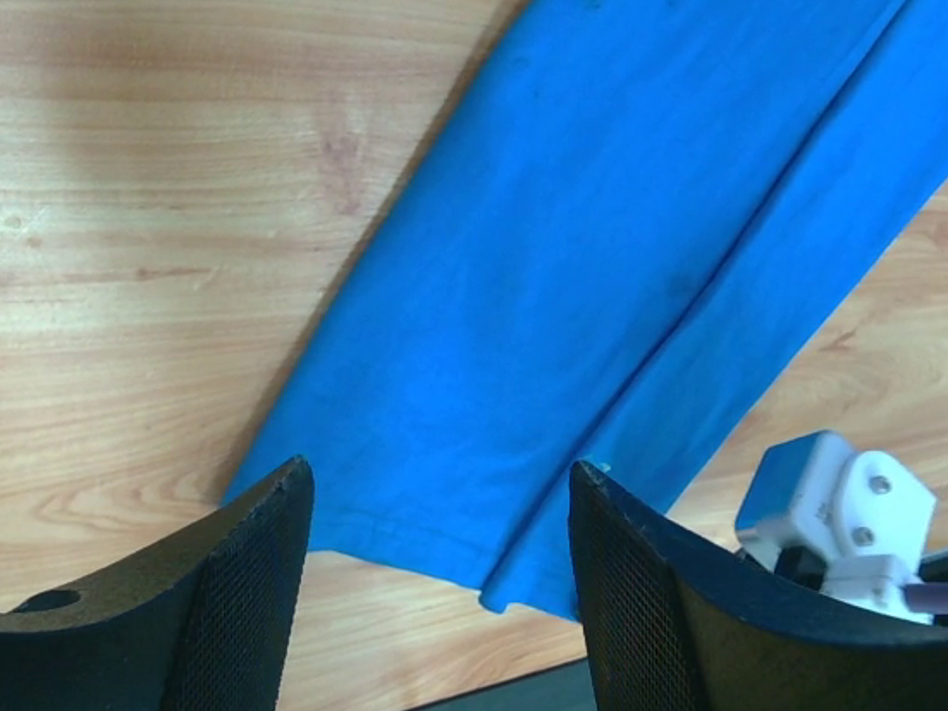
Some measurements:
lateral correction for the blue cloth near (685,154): right
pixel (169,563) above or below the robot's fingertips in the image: below
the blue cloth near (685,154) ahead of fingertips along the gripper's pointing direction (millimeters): 147
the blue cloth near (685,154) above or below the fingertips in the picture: above
